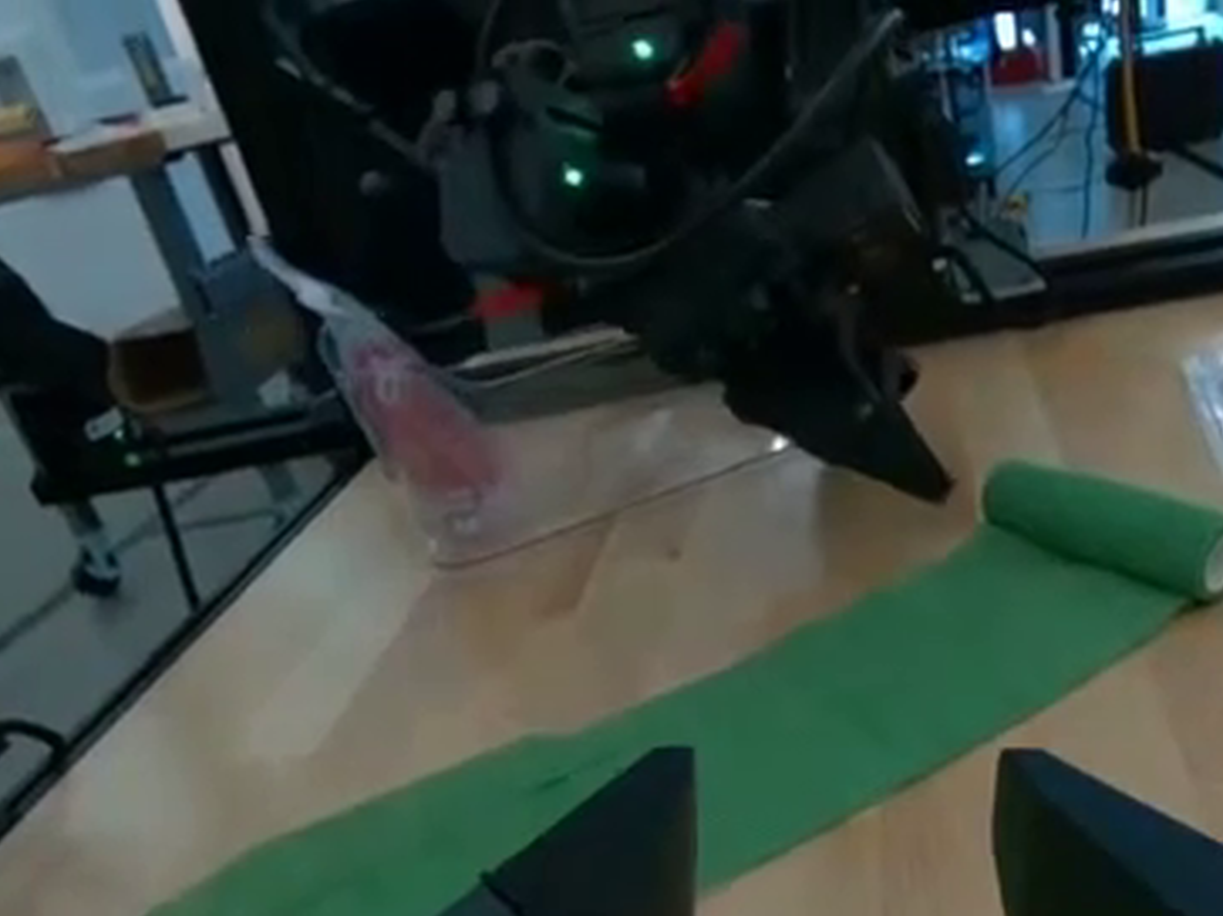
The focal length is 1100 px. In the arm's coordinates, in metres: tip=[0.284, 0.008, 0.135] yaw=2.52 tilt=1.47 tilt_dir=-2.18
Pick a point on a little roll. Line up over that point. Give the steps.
Little roll: pixel (1106, 530)
Spot straight below the gripper: below the image
Error right in the image ~ 0.101 m
Error up in the image ~ 0.271 m
Image right, in the arm's axes = (cos(yaw), sin(yaw)) = (cos(2.52), sin(2.52)) = (-0.813, 0.582)
Image up, in the arm's axes = (-sin(yaw), cos(yaw)) = (-0.582, -0.813)
Move = error right * image right + error up * image up = 0.101 * (-0.813, 0.582) + 0.271 * (-0.582, -0.813) = (-0.240, -0.162) m
New position = tip + move = (0.284, 0.008) + (-0.240, -0.162) = (0.044, -0.154) m
Length of the move = sqrt((-0.240)**2 + (-0.162)**2) = 0.290 m
Lined up before moving (within 0.02 m)? 0.290 >= 0.02, so no
